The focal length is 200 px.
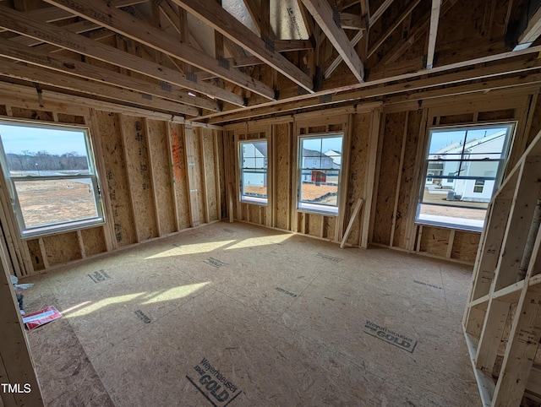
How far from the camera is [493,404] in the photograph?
1219 mm

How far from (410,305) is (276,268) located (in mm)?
1739

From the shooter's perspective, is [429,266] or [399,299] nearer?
[399,299]

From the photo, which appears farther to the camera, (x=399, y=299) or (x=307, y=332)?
(x=399, y=299)

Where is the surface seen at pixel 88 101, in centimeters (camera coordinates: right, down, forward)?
(-293, -164, 320)

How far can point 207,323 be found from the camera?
2.04 m

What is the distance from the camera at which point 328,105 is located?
3.84m

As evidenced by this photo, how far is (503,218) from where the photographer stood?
1736 millimetres

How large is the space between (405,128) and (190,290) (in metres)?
4.22

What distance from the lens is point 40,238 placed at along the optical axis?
9.84ft

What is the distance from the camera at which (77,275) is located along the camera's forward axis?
2.94 m

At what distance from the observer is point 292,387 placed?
4.83 ft

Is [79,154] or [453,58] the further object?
[79,154]

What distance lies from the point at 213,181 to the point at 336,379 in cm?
491

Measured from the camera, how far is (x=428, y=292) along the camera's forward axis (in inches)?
100

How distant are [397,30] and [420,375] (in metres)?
3.81

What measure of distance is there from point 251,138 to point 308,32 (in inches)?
117

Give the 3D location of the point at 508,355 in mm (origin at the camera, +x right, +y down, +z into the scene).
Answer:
(1395, 890, 1165)

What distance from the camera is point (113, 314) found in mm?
2172

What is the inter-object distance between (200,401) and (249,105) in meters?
3.54

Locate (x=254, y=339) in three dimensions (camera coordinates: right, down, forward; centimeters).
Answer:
(-15, 127, 185)

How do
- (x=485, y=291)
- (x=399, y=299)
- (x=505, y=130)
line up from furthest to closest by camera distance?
(x=505, y=130) → (x=399, y=299) → (x=485, y=291)

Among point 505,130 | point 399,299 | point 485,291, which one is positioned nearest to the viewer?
point 485,291
